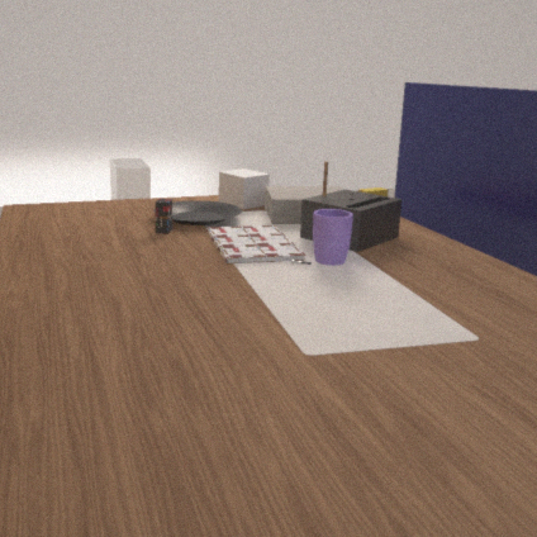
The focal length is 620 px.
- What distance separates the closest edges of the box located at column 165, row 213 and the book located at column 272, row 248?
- about 0.07 metres
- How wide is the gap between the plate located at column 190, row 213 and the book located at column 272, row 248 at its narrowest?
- about 0.02 metres
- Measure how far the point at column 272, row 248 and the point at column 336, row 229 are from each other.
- about 0.12 metres
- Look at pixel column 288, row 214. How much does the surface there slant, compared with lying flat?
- about 90°
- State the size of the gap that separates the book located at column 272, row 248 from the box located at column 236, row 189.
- about 0.18 metres
